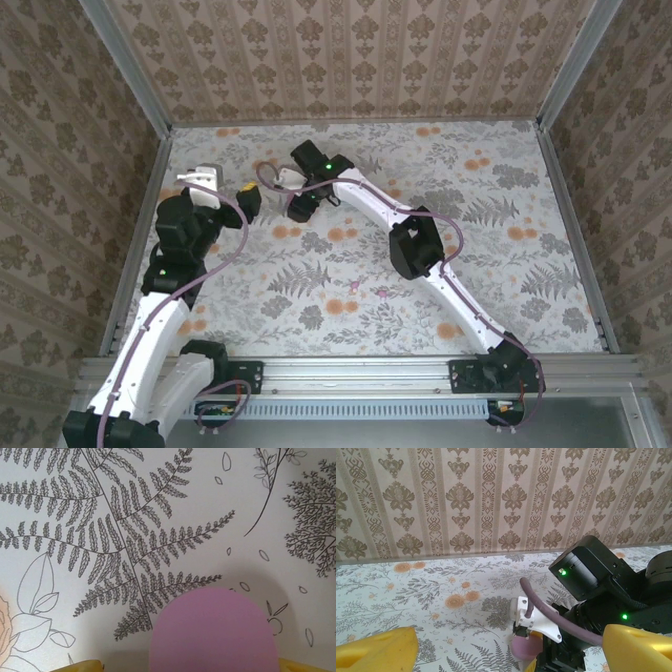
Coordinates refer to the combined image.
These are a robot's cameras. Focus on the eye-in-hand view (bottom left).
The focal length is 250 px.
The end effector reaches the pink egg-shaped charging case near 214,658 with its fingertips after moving 0.4 inches to the right, 0.7 inches up and 0.5 inches back.
